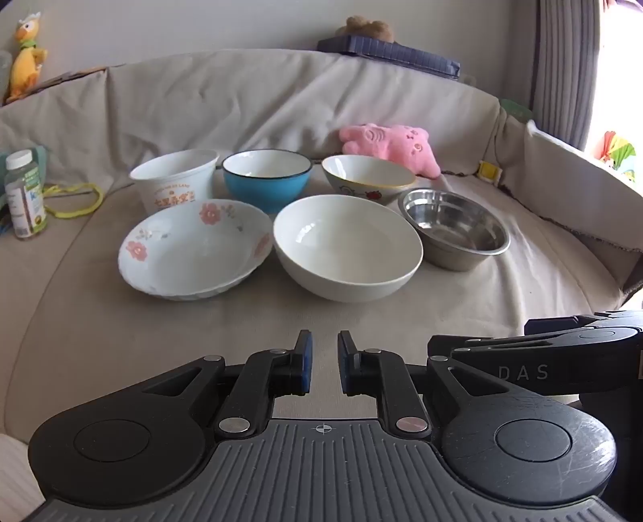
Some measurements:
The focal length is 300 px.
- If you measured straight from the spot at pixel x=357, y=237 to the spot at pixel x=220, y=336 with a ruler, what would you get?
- 199 mm
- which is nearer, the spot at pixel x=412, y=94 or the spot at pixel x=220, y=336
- the spot at pixel x=220, y=336
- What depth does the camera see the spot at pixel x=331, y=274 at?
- 339 mm
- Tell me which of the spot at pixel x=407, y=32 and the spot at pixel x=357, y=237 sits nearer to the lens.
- the spot at pixel x=357, y=237
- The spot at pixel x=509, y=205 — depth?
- 626 mm
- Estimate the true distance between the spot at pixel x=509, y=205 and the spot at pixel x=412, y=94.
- 383 mm
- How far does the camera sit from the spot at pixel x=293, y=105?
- 613 mm
